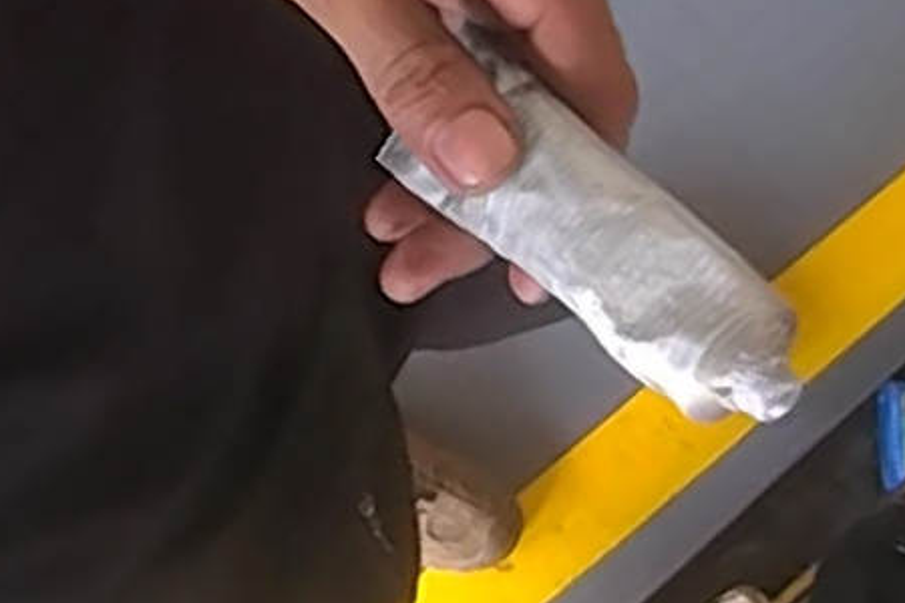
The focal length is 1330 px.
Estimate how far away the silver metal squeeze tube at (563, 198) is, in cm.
28.9
